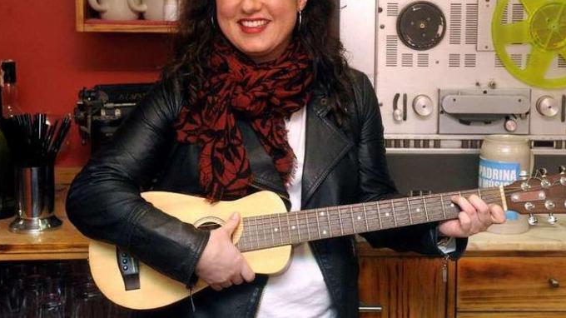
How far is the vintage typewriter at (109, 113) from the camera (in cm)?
201.6
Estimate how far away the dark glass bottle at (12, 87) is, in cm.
220.7
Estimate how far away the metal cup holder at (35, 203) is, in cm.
188.0
